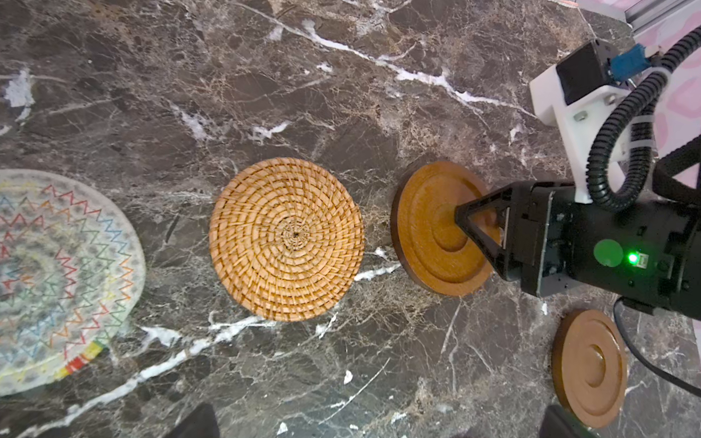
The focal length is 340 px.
Work out how far the surface at (x=455, y=210) is from the camera's viewpoint. (Unit: inches) A rough figure will do. Reply in plain English.
Answer: 11 inches.
Which one is less deep in the scene, the surface at (x=361, y=58) or the surface at (x=647, y=90)? Reply in plain English.
Answer: The surface at (x=647, y=90) is in front.
Report the point-to-point distance between the rough coiled rattan coaster located at (x=287, y=239) and the surface at (x=633, y=99). (Unit: inches) A rough figure will do. Reply in plain English.
Answer: ~8 inches
Check if the surface at (x=633, y=99) is closer to camera than the surface at (x=248, y=24). Answer yes or no.
Answer: Yes.
What depth does the camera see the surface at (x=266, y=82) at? (Unit: inches) A rough figure will do. Reply in plain English.
Answer: About 10 inches.
How far away does the rough coiled rattan coaster located at (x=287, y=239) sit from the point where this was shot? (Unit: inches) A rough figure will do. Reply in plain English.
Answer: Roughly 9 inches from the viewpoint.
